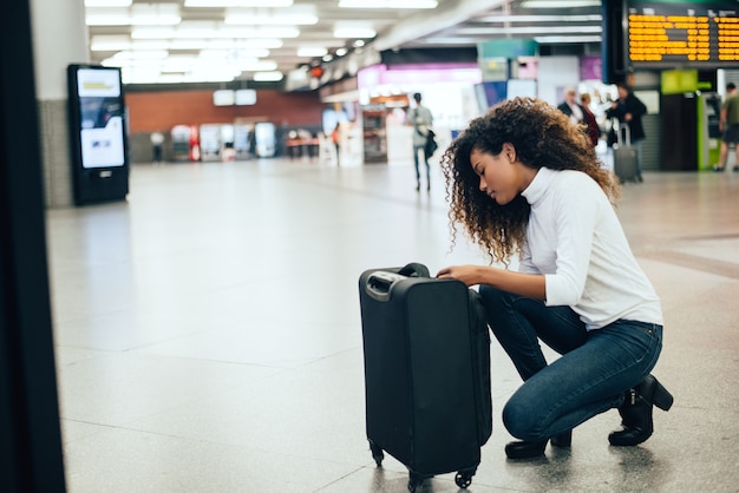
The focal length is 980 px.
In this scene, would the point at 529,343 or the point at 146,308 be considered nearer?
the point at 529,343

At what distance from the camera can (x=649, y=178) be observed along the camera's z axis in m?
17.3

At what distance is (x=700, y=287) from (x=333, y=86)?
39674 millimetres

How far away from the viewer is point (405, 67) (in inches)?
1298

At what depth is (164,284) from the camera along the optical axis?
22.9 feet

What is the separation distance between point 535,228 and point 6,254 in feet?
6.74

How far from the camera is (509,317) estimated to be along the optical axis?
307 cm

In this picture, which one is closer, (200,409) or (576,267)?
(576,267)

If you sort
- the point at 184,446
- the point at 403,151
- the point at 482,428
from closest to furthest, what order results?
1. the point at 482,428
2. the point at 184,446
3. the point at 403,151

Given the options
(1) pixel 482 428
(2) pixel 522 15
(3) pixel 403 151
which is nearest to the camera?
(1) pixel 482 428

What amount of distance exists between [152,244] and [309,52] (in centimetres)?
2870

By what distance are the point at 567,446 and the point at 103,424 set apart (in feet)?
5.57

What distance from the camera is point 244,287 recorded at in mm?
6727

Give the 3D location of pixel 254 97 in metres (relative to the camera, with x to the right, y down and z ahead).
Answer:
(-5.97, -7.75, 50.66)

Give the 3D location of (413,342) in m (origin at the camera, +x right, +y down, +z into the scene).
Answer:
(0.12, 0.26, 2.65)

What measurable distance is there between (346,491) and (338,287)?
3702 millimetres

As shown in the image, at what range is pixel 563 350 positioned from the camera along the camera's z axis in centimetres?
318

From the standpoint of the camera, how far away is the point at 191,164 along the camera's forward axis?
43.2m

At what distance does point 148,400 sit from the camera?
393cm

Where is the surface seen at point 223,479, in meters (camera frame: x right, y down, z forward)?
(-0.44, 0.70, 2.95)

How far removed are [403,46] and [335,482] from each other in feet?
98.7

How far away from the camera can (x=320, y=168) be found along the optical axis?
30531 mm

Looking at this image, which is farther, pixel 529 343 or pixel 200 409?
pixel 200 409
